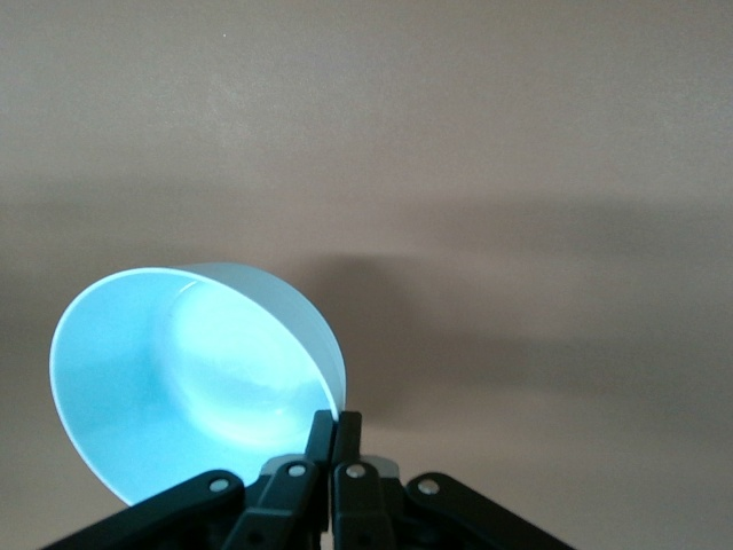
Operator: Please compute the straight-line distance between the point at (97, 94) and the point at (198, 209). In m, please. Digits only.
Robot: 0.091
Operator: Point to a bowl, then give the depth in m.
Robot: (171, 366), 0.195 meters
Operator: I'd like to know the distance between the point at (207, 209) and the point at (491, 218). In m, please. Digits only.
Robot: 0.174
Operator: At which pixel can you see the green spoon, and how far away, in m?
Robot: Not in view
